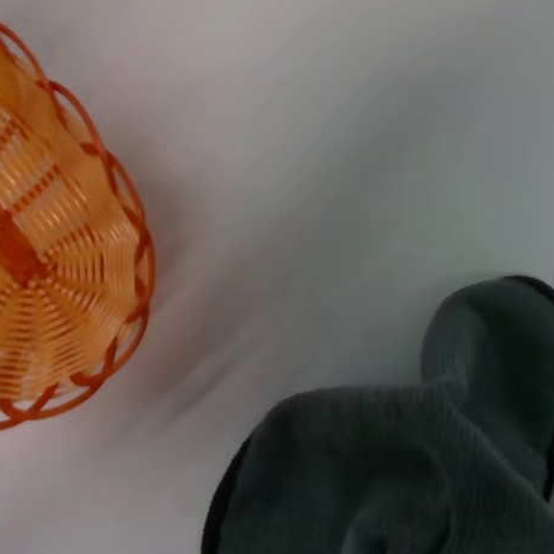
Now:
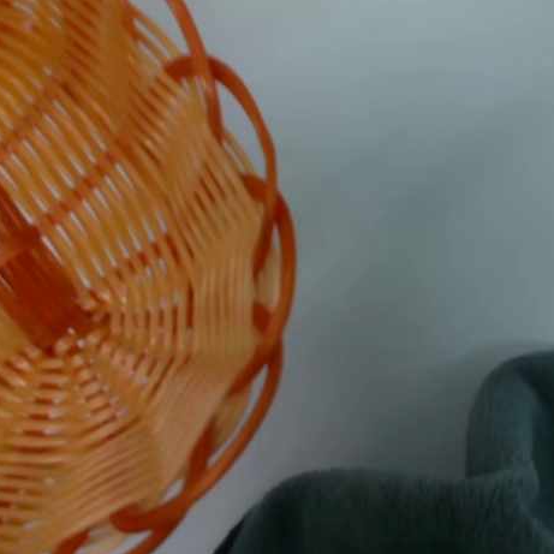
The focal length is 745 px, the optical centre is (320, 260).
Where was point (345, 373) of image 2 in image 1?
[324, 307]
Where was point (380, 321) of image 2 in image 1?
[350, 262]
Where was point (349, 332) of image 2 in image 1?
[325, 273]
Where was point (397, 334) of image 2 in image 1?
[365, 271]
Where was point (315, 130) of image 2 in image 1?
[282, 101]
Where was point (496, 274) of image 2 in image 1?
[447, 214]
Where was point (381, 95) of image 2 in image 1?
[337, 65]
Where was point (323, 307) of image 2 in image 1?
[302, 253]
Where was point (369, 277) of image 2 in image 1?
[339, 225]
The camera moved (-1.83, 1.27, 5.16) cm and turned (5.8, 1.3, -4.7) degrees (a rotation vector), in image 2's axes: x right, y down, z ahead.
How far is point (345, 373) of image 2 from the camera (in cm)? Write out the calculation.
Same point in image 1: (324, 307)
Lens distortion: small
With the camera's turn undone = (324, 307) rotated by (-5.8, -1.3, 4.7) degrees = (300, 383)
Shift in x = 300 - 345 = -45 px
Pixels from centre = 300 - 320 = -20 px
Depth = (focal length * move right - pixels from centre * move ahead) / shift = (745 * (-1.83) - (-20) * 5.16) / (-45) = (-1363.35 - (-103.2)) / (-45) = -1260.15 / (-45) = 28.0 cm
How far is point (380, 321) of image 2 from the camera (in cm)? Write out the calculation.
Same point in image 1: (350, 262)
Lens distortion: small
With the camera's turn undone = (350, 262) rotated by (-5.8, -1.3, 4.7) degrees = (330, 339)
Shift in x = 330 - 380 = -50 px
Pixels from centre = 330 - 320 = 10 px
Depth = (focal length * move right - pixels from centre * move ahead) / shift = (745 * (-1.83) - 10 * 5.16) / (-50) = (-1363.35 - 51.6) / (-50) = -1414.95 / (-50) = 28.3 cm
